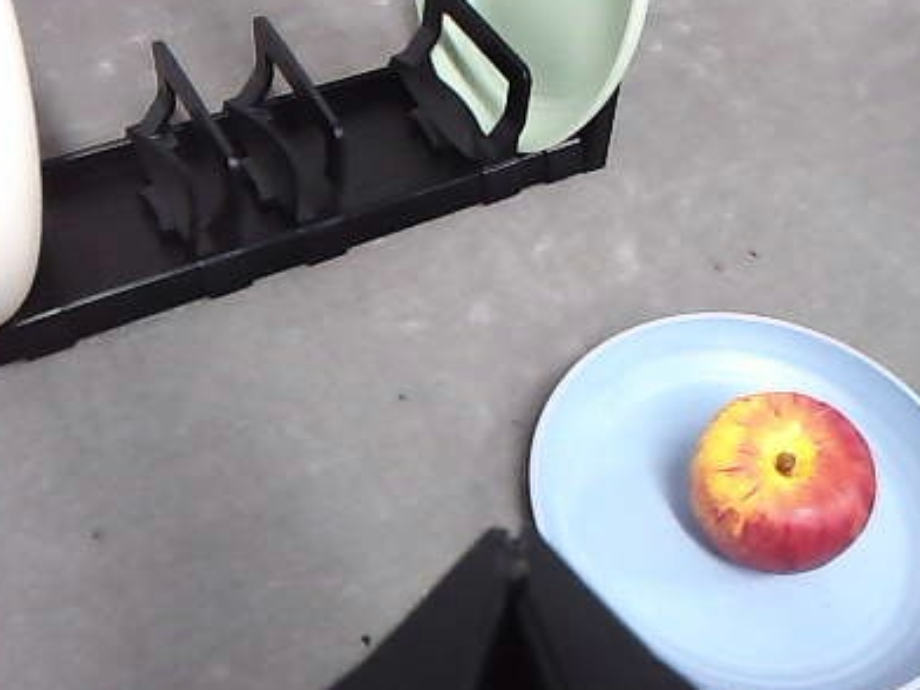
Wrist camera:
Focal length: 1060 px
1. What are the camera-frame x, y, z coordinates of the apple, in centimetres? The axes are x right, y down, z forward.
11.0, 4.8, 43.3
